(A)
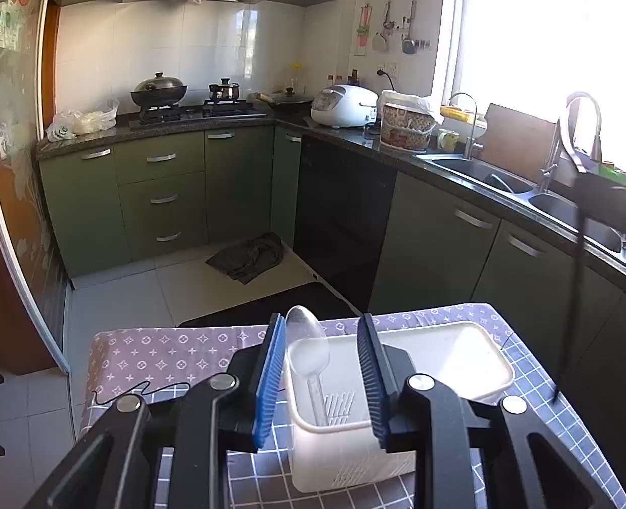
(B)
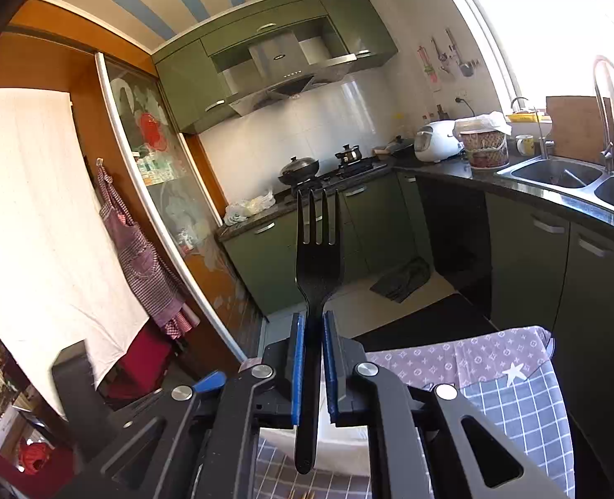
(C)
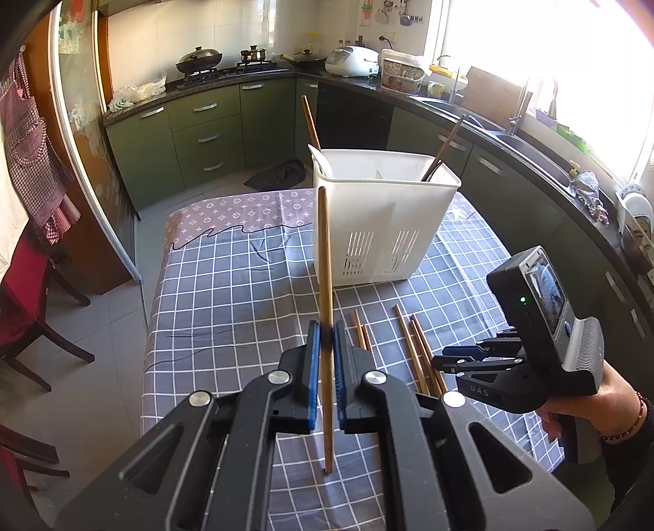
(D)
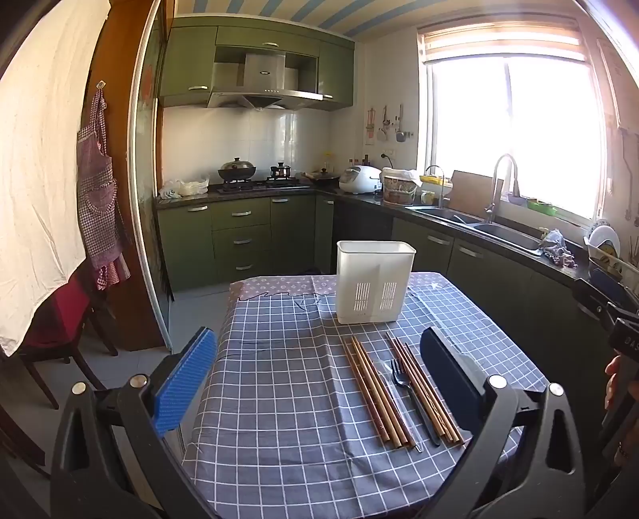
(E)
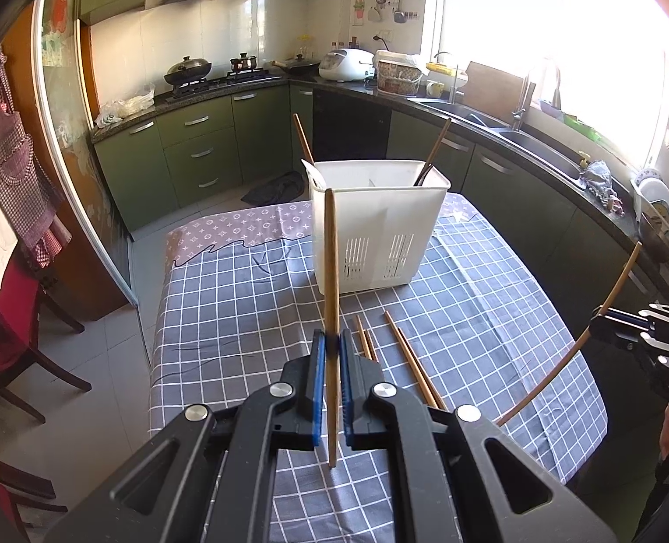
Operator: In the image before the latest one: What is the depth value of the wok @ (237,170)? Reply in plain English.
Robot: Maybe 177.8 cm.
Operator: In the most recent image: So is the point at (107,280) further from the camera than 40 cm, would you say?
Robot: Yep.
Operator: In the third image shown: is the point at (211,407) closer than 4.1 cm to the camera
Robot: Nope.
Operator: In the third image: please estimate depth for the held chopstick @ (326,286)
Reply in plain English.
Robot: 12.2 cm from the camera.
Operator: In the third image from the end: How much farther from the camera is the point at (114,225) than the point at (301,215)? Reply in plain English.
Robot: 53.3 cm behind.
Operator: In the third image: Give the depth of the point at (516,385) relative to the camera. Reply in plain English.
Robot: 12.7 cm from the camera.
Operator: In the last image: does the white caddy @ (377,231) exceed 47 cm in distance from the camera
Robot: Nope.
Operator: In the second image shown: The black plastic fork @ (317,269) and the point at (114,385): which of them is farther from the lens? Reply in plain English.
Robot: Probably the point at (114,385).
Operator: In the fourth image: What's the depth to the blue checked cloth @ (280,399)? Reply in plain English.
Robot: Close to 31.2 cm.
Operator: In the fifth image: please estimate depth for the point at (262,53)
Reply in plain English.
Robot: I'd estimate 156.1 cm.
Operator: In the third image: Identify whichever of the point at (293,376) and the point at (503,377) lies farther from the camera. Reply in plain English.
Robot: Probably the point at (503,377).
